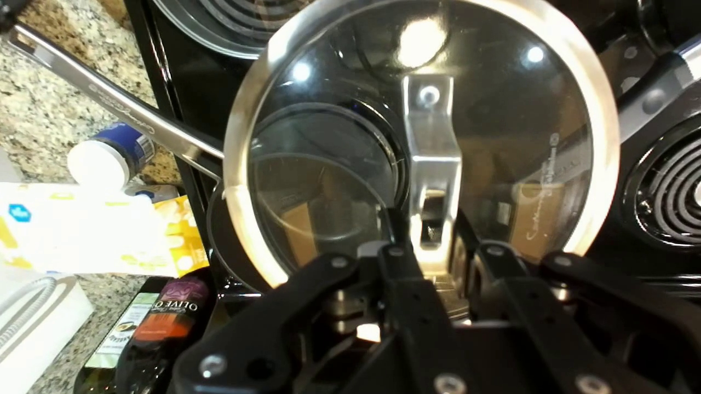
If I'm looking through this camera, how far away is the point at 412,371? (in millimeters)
73 mm.
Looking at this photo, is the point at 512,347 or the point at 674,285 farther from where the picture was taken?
The point at 674,285.
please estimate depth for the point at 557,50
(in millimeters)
168 mm.
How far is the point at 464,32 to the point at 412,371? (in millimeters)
148 mm.
